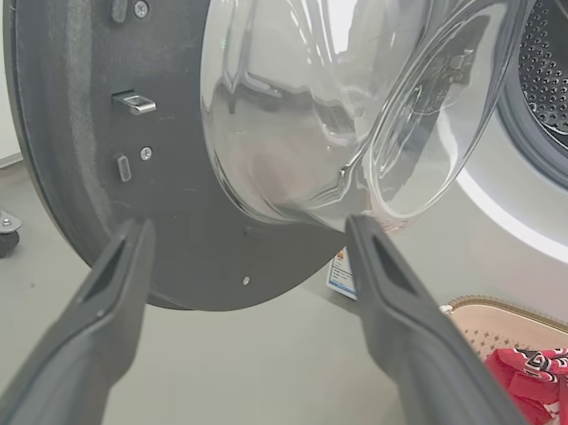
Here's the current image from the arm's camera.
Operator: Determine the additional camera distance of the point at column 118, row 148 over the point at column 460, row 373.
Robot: 16.4 cm
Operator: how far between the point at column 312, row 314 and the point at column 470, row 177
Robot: 31.3 cm
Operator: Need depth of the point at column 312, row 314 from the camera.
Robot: 77.5 cm
